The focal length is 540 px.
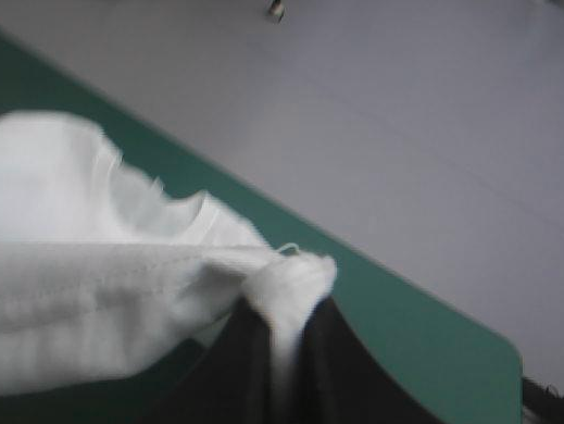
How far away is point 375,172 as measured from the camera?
191.2 centimetres

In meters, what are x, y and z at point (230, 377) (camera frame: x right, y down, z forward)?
(-0.008, 0.025, 0.082)

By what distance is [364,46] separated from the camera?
241.3cm

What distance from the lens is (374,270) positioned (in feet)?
2.437

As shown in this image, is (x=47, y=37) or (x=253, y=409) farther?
(x=47, y=37)

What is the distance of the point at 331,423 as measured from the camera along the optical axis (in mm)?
71

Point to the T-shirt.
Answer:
(64, 274)

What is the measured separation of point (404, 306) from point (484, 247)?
1.304 m

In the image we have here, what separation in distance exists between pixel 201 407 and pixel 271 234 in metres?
0.623

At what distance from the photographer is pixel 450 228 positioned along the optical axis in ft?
6.208

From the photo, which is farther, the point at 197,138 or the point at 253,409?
the point at 197,138

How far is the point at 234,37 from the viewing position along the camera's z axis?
208.1 centimetres

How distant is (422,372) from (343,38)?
1.972 metres

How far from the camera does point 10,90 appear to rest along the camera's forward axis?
652 mm

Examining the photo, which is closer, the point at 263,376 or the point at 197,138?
the point at 263,376

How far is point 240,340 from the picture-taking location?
0.093 m

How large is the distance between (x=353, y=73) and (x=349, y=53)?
13.7 cm

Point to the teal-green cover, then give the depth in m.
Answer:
(422,350), 0.694 m

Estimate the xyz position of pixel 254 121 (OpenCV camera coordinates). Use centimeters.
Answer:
(-9.3, -31.2, 182.4)
